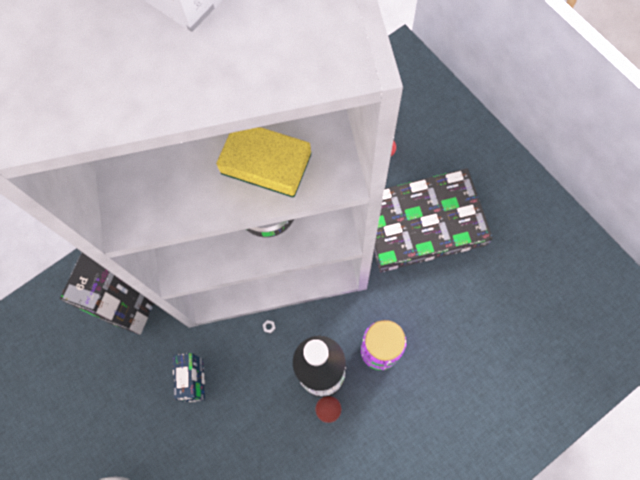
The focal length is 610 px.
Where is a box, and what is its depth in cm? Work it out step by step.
Pixel: (429, 220)
Edges: (417, 180), (436, 257)
Apparent span = √((436 - 417)² + (257 - 180)²) = 79 px
Real span ≈ 14.4 cm
Depth = focal length × real span / apparent span = 610 × 14.4 / 79 = 111.2 cm
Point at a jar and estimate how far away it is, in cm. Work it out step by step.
Pixel: (383, 345)
Edges: (365, 333), (400, 356)
Apparent span = √((400 - 365)² + (356 - 333)²) = 42 px
Real span ≈ 6.3 cm
Depth = focal length × real span / apparent span = 610 × 6.3 / 42 = 91.5 cm
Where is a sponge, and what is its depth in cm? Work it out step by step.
Pixel: (265, 159)
Edges: (224, 145), (304, 171)
Apparent span = √((304 - 224)² + (171 - 145)²) = 84 px
Real span ≈ 9.1 cm
Depth = focal length × real span / apparent span = 610 × 9.1 / 84 = 66.1 cm
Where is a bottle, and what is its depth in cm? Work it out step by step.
Pixel: (319, 367)
Edges: (293, 366), (344, 366)
Apparent span = 344 - 293 = 51 px
Real span ≈ 7.1 cm
Depth = focal length × real span / apparent span = 610 × 7.1 / 51 = 84.9 cm
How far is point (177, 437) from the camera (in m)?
1.031
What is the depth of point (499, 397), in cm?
103.4
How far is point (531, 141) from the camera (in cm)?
120.8
